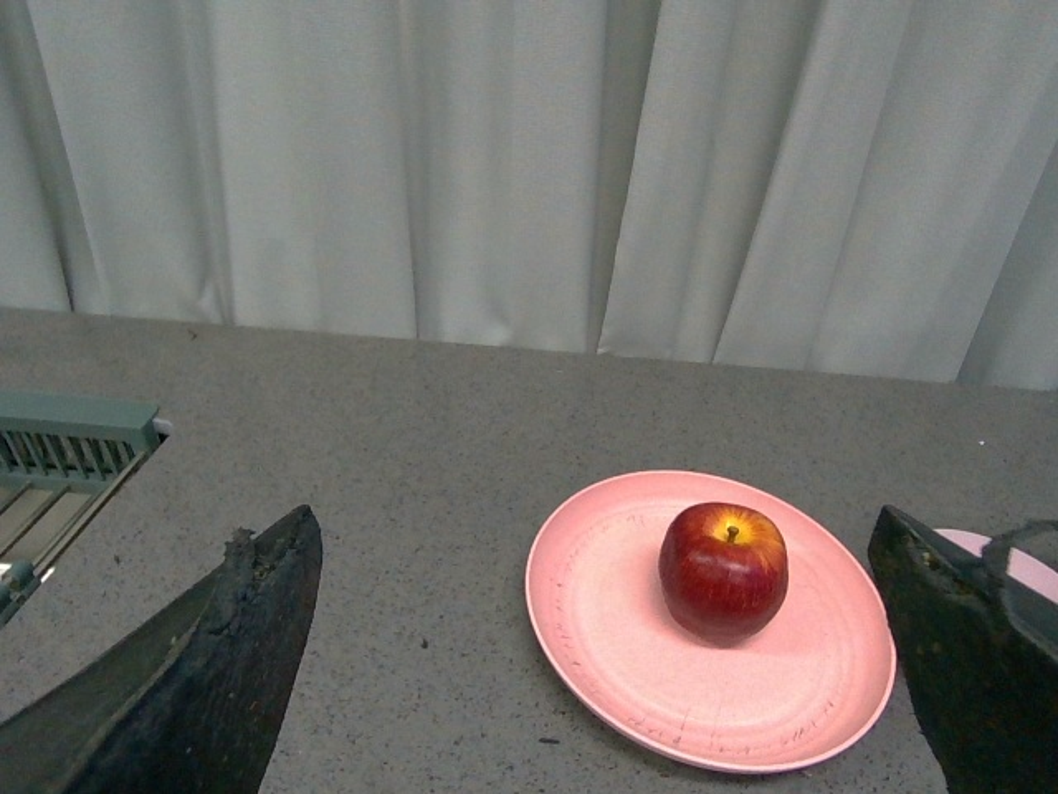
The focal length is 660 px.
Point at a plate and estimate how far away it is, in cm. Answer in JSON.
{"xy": [781, 702], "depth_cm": 38.2}
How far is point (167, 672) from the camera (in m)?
0.065
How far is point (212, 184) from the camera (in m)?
0.686
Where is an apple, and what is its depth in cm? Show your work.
Pixel: (721, 561)
Endpoints: (723, 503), (723, 642)
Apparent span = 642 - 503 = 139 px
Real span ≈ 8.3 cm
Depth = focal length × real span / apparent span = 660 × 8.3 / 139 = 39.4 cm
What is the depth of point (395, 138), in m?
0.633
